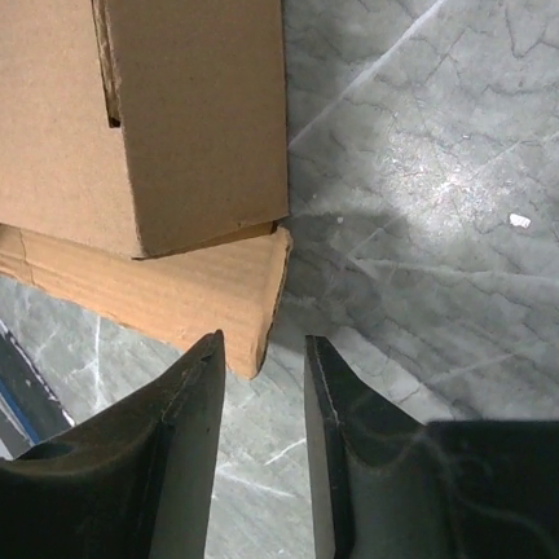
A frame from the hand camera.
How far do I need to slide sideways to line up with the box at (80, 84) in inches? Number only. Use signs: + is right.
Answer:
-1.6
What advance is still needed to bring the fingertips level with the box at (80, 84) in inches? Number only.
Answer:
1.2
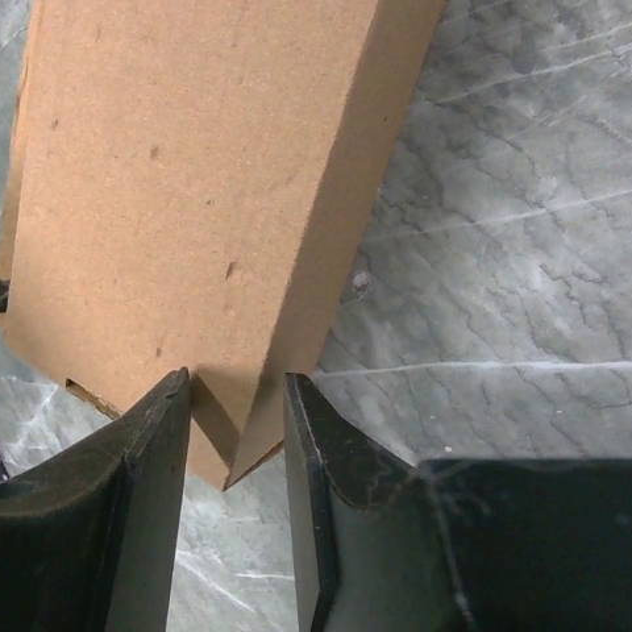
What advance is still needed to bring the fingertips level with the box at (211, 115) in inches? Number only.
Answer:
1.5
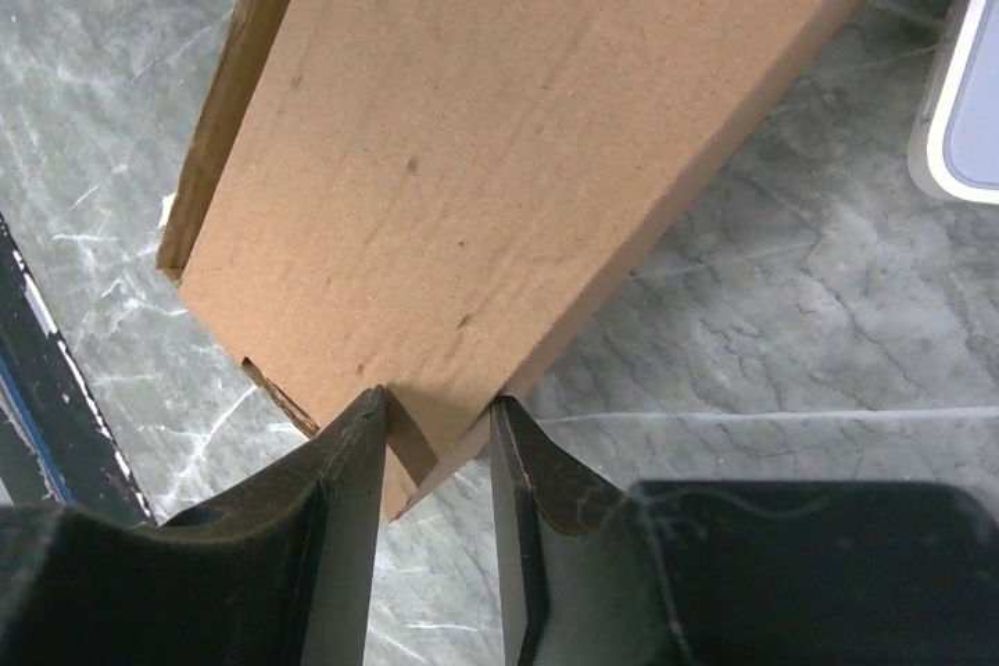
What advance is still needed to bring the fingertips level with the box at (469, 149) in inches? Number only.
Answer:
1.0
